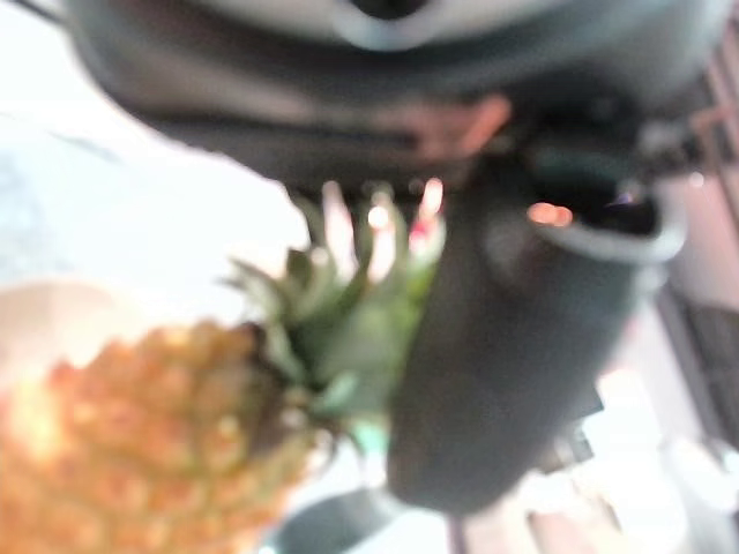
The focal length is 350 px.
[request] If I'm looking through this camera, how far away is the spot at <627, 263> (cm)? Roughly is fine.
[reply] 5 cm.
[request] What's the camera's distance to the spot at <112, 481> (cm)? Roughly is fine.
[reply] 9 cm.
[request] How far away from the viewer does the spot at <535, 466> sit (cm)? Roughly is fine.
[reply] 7 cm.
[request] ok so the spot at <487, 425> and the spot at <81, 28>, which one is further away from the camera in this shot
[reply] The spot at <487, 425>.
